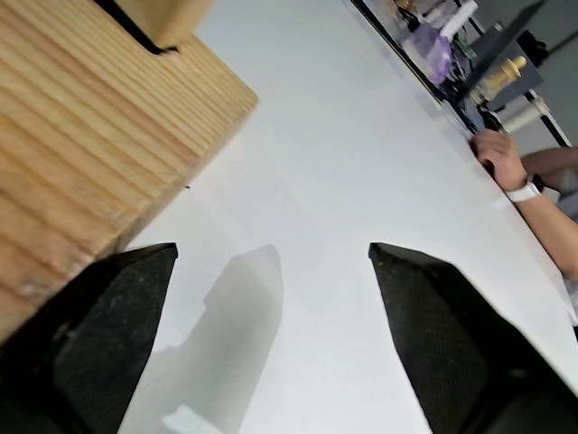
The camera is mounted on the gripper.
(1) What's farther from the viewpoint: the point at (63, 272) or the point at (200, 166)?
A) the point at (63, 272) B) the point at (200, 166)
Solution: B)
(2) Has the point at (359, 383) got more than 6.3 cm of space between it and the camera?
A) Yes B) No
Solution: A)
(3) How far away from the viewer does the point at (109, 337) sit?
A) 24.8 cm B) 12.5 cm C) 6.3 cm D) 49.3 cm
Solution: C)
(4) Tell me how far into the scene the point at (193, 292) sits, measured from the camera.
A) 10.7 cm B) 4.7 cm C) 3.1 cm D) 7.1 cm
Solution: A)
